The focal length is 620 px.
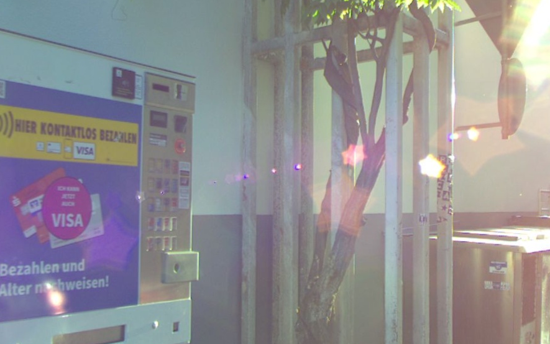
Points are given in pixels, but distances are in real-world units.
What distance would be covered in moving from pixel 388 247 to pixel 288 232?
120cm

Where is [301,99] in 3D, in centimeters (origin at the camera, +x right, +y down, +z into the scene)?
(13, -36, 323)

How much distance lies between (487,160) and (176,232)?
414 centimetres

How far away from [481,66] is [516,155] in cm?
118

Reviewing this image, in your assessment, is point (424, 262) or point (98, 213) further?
point (424, 262)

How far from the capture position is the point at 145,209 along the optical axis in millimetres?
2197

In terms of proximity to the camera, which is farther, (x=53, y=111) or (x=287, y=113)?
(x=287, y=113)

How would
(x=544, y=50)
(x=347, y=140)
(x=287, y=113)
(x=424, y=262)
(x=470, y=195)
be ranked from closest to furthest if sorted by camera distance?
(x=347, y=140) → (x=287, y=113) → (x=424, y=262) → (x=470, y=195) → (x=544, y=50)

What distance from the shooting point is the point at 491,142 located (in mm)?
6342

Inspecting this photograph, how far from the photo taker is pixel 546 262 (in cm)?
441

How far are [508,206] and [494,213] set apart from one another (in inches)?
16.7

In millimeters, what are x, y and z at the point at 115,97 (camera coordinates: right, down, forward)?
(-572, -256, 2157)

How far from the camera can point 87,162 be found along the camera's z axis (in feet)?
6.69

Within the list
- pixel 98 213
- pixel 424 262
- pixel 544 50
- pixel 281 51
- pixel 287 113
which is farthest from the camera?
pixel 544 50

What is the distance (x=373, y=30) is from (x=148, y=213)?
4.48 feet

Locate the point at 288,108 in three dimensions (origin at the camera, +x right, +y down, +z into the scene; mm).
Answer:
(71, -370, 3793)

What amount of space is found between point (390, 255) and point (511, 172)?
2.69 m

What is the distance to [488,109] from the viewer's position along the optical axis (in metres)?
6.29

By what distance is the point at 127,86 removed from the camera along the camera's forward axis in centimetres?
214

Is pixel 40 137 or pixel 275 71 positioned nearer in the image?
pixel 40 137

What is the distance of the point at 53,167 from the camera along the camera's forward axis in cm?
190

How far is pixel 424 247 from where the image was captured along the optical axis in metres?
4.69

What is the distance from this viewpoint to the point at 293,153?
3187 millimetres
